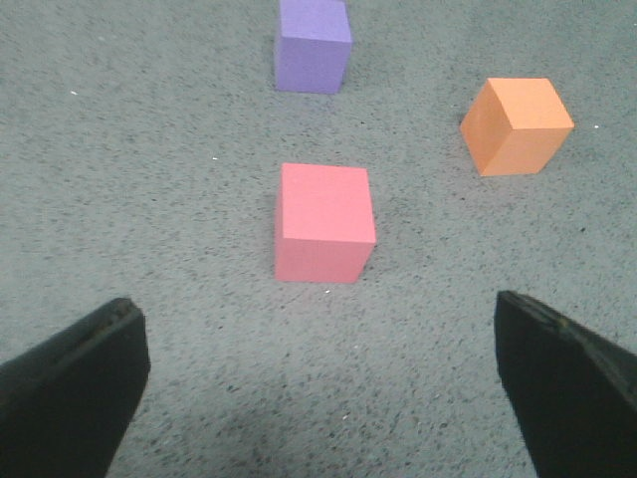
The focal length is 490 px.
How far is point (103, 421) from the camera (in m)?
0.081
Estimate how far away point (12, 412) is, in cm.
6.1
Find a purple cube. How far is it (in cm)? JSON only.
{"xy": [313, 44], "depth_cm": 42.1}
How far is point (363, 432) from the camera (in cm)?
30.3
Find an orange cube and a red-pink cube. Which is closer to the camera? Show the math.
Orange cube: at (516, 124), depth ≈ 39.6 cm
Red-pink cube: at (323, 226), depth ≈ 31.0 cm
Compare the depths: 31.0 < 39.6
Closer: red-pink cube
